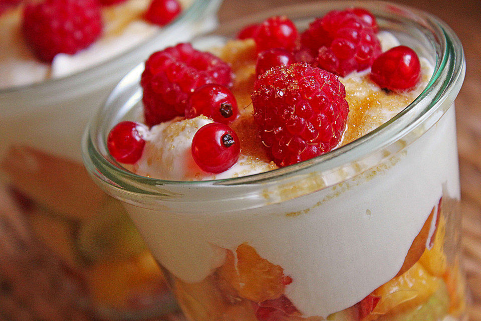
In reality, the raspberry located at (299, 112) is 1.9 centimeters wide.
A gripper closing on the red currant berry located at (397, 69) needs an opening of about 0.9 centimeters.
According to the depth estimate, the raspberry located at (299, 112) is 16.0 centimeters from the camera.
